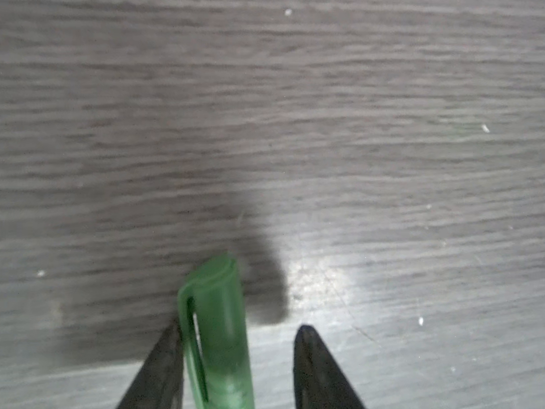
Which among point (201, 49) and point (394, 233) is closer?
point (201, 49)

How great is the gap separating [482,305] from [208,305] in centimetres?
10.2

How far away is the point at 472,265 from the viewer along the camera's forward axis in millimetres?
125

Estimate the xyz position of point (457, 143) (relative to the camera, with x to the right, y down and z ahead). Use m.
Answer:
(0.055, -0.018, 0.106)

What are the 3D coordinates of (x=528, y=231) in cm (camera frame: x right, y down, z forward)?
(8.7, 0.7, 12.7)

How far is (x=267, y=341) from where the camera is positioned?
0.111 meters

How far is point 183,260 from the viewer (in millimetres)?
92

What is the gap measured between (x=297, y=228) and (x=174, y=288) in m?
0.038

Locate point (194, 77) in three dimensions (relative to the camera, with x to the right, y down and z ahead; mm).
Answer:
(-19, -28, 76)

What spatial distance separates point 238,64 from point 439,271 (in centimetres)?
9.2

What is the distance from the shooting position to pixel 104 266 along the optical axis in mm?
86

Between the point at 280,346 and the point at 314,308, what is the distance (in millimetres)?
16

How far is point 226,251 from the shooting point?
9.5cm

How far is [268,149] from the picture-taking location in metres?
0.088

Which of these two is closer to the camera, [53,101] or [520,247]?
[53,101]

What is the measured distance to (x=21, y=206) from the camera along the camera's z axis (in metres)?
0.075

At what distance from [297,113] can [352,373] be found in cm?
8.7

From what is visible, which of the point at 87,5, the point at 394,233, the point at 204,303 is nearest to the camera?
the point at 87,5

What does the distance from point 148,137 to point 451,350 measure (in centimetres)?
12.8

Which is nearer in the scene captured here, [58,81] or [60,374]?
[58,81]

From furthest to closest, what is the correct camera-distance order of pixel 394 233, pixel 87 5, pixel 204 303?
pixel 394 233 → pixel 204 303 → pixel 87 5

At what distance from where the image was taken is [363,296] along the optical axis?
0.116 meters

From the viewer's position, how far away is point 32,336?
0.087 metres
